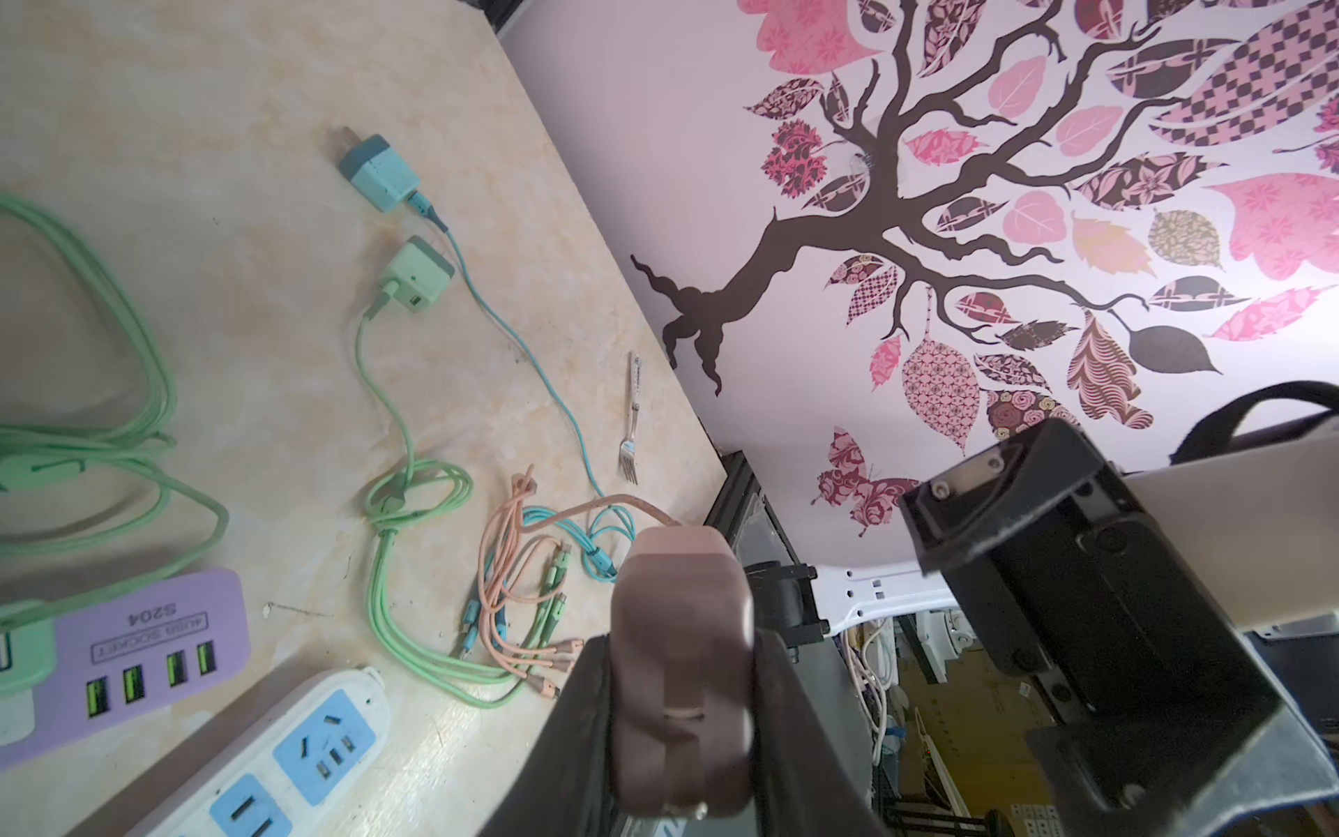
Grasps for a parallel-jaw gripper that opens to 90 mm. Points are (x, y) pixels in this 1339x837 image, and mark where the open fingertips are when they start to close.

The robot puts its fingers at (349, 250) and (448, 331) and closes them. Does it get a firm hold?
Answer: Yes

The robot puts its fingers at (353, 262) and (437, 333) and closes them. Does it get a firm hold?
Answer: Yes

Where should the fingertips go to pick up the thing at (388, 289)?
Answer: [[358, 274], [428, 329]]

